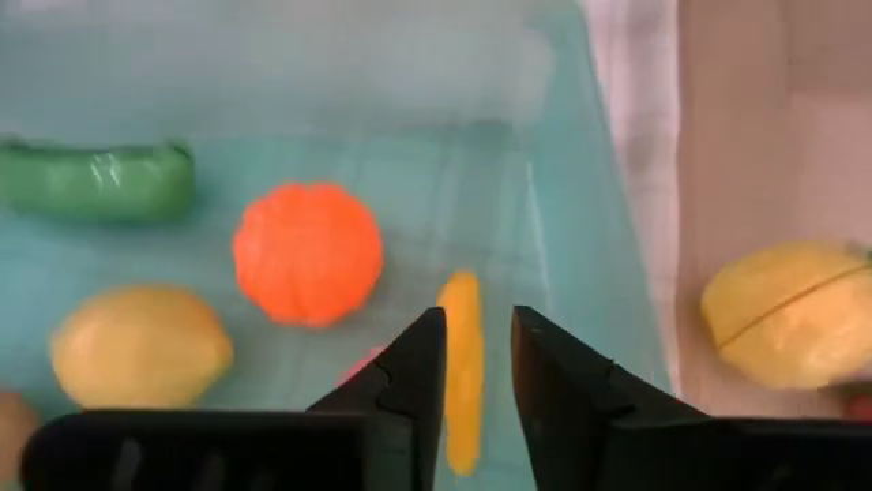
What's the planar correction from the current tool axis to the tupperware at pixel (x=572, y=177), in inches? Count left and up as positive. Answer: -1.9, +0.7
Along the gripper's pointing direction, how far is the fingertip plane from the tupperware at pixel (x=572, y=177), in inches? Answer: 3.8
